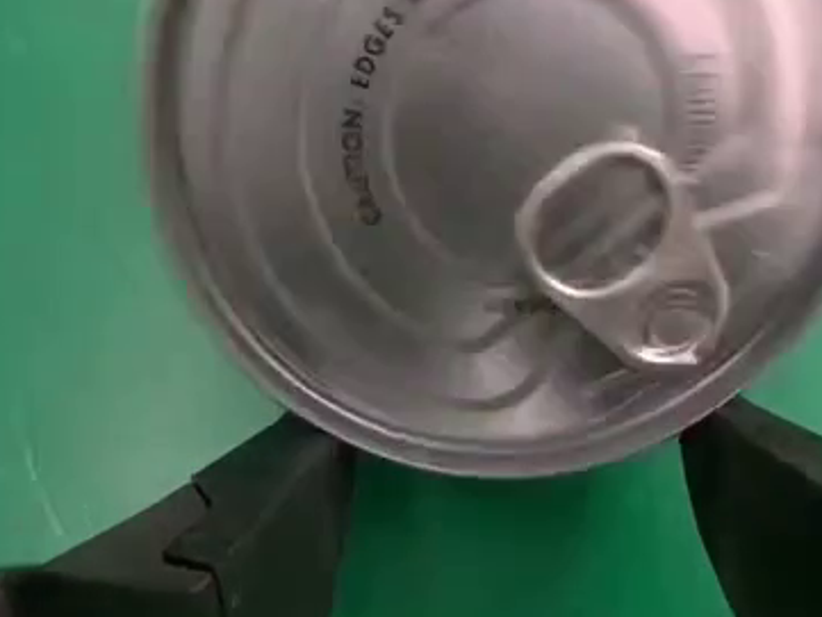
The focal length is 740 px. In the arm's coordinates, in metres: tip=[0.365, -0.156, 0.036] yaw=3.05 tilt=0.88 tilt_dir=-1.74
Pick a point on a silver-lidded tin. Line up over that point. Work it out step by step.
Silver-lidded tin: at (520, 92)
Going straight down, the gripper lands at: (517, 424)
Gap right in the picture ≈ -0.005 m
Gap up in the picture ≈ 0.031 m
Picture right, in the arm's axes = (cos(yaw), sin(yaw)) = (cos(3.05), sin(3.05)) = (-0.996, 0.091)
Picture up, in the arm's axes = (-sin(yaw), cos(yaw)) = (-0.091, -0.996)
Move = gap right · picture right + gap up · picture up = -0.005 · (-0.996, 0.091) + 0.031 · (-0.091, -0.996) = (0.002, -0.031) m
Goal = tip + move = (0.365, -0.156) + (0.002, -0.031) = (0.367, -0.187) m
Length of the move = √(0.002² + (-0.031)²) = 0.031 m
Lined up to begin with (within 0.02 m)? 0.031 ≥ 0.02, so no
